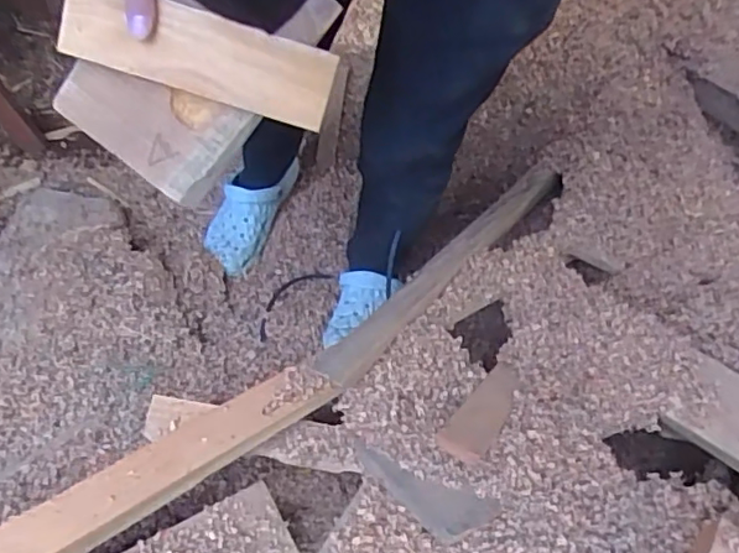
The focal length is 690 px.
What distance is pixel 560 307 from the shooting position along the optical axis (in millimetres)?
1002

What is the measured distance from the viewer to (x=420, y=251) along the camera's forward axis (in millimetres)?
1298

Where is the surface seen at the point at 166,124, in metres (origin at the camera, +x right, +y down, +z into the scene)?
(-0.181, -0.136, 0.617)

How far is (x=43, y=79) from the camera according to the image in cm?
152.0

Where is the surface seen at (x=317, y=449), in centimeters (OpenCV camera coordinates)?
(-6.2, 20.8, 82.9)

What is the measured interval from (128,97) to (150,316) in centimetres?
56.6

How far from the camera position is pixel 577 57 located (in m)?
1.551

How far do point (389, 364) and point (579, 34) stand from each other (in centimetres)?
108.6

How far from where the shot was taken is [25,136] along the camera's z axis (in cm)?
135.7

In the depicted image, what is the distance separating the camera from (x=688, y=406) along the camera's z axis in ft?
2.900

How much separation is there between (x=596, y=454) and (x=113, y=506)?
0.539 metres

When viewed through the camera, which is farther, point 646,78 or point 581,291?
point 646,78

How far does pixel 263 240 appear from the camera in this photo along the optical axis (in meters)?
1.292

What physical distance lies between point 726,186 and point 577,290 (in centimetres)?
54.5

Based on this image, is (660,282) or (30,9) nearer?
(660,282)

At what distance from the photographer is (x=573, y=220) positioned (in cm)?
114.6

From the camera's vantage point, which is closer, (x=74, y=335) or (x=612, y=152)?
(x=74, y=335)

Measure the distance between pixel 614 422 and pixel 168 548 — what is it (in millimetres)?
557

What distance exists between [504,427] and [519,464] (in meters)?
0.044

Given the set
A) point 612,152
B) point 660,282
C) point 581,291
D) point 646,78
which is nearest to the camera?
point 581,291

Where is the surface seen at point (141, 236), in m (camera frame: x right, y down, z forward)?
(-0.437, -0.076, 1.326)

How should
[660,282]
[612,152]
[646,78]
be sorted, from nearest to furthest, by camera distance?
[660,282] < [612,152] < [646,78]

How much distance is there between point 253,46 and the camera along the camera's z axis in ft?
1.891
